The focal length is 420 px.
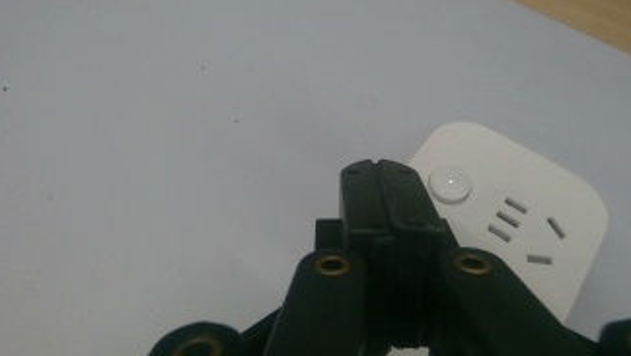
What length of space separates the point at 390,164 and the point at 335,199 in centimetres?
7.8

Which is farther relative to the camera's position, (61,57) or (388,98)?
(61,57)

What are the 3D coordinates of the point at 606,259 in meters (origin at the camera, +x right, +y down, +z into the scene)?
(0.114, 0.032, 0.162)

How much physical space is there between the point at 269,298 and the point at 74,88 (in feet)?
0.497

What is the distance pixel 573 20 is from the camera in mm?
252

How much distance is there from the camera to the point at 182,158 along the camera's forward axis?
0.194 meters

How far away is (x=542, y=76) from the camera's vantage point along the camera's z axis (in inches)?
8.31

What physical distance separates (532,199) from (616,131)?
8.9 centimetres

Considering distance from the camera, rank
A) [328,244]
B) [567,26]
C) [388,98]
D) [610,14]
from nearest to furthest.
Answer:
[328,244] → [388,98] → [567,26] → [610,14]

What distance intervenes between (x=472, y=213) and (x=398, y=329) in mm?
73

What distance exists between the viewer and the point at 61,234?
177 mm

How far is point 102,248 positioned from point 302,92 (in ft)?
0.372

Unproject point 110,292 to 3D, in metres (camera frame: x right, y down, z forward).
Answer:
(-0.078, 0.044, 0.163)

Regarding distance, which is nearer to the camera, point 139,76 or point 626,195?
point 626,195

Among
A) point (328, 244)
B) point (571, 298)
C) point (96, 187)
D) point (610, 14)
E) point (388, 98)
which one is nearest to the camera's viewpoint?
point (328, 244)

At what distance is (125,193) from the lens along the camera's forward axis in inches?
7.30

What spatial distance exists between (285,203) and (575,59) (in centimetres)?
17.0

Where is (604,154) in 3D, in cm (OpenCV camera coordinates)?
(13.1, -1.1, 18.6)

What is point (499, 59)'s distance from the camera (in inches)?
8.60

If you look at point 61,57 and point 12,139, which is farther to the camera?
point 61,57

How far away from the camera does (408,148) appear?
0.193 metres

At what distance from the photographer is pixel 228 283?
16.3 cm

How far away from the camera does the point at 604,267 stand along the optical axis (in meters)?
0.160
